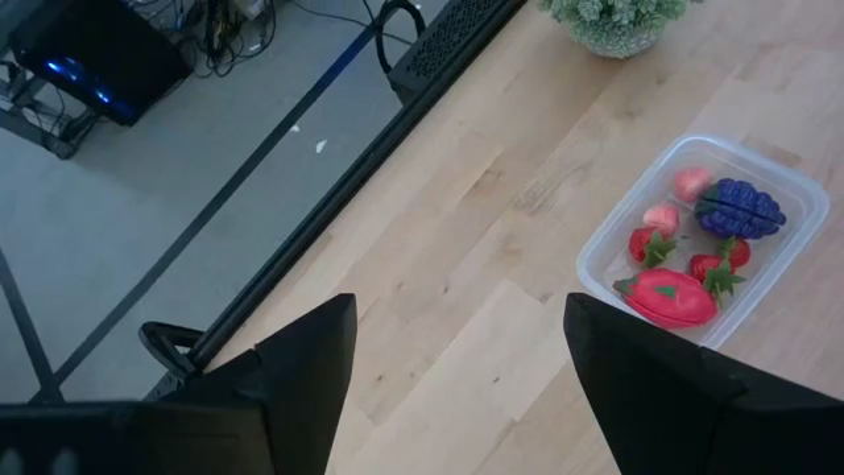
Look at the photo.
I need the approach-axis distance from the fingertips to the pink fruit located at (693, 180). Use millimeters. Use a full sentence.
The along-axis distance from the fingertips to the pink fruit located at (693, 180) works out to 278 mm.
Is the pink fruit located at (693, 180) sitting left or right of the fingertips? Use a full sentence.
From the hand's current position, the pink fruit located at (693, 180) is to the right.
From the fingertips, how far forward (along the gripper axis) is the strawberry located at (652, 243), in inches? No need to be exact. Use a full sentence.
Along the tool axis, the strawberry located at (652, 243) sits beyond the tool tip by 10 in.
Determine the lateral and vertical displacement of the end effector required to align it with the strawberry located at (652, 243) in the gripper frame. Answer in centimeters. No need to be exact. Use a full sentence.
Aligning the claw with the strawberry located at (652, 243) in the end effector's frame takes 18 cm right and 7 cm down.
